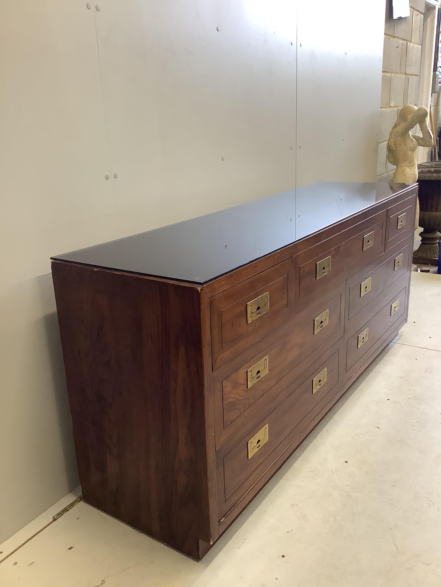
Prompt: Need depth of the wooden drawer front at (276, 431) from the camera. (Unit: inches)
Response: 104.2 inches

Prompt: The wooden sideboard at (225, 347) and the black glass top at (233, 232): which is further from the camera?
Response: the black glass top

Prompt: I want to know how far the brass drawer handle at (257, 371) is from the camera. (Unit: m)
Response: 2.456 meters

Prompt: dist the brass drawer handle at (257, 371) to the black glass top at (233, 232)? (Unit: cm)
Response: 56.4 centimeters

